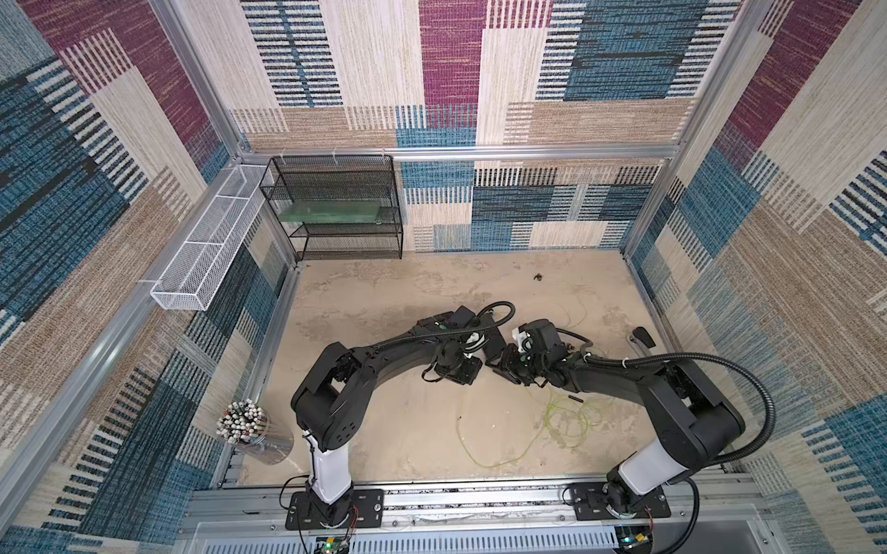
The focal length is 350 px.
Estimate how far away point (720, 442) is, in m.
0.46
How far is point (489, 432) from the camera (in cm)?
85.6
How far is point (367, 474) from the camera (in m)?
0.80
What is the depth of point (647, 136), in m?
0.95
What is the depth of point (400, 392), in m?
0.93
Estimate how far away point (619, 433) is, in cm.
84.9
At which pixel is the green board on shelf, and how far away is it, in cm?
(290, 211), 103.1 cm
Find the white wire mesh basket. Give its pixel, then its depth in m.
(220, 243), 0.727 m
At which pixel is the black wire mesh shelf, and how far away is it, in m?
(337, 207), 1.083 m
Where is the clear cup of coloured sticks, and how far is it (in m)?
(244, 424), 0.683 m
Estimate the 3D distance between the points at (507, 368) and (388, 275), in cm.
55.0
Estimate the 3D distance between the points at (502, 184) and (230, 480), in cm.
104.9
